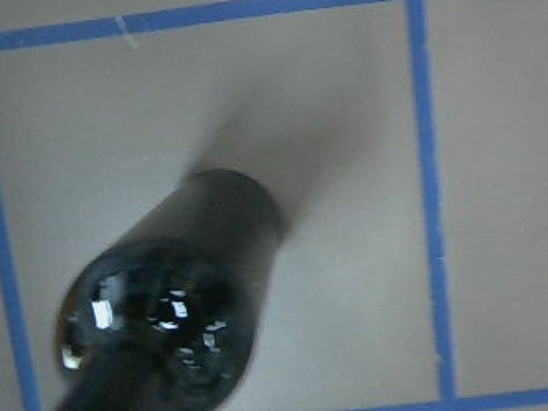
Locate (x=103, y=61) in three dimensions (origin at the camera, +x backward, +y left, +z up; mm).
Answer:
(-413, 91, 77)

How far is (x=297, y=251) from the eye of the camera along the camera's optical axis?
42.8 cm

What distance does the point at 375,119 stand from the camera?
405mm

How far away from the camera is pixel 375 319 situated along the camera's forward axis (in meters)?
0.434

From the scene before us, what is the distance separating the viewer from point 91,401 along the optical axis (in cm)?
22.2

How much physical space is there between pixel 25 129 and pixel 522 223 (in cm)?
27.6

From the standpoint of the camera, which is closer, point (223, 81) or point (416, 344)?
point (223, 81)

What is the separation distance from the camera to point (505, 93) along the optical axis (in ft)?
1.293

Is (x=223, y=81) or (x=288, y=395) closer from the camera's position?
(x=223, y=81)

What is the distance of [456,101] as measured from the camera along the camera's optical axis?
0.398 m

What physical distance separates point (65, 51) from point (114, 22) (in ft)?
0.104

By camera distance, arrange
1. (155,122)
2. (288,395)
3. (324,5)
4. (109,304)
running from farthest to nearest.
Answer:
(288,395)
(155,122)
(324,5)
(109,304)

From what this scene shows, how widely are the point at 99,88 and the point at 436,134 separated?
7.20 inches

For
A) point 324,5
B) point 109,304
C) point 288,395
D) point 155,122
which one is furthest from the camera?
point 288,395

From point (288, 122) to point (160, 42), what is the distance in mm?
80

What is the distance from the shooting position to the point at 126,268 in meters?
0.277

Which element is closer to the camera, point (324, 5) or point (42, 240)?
point (324, 5)

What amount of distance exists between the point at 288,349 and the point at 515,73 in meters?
0.199

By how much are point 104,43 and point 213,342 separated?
0.205 m

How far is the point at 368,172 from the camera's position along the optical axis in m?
0.413

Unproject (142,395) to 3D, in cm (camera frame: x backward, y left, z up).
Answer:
(-23.6, 3.8, -5.6)

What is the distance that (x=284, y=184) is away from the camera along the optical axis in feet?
1.376

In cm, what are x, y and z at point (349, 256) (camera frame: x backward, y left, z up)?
(-42.6, -4.2, -2.8)
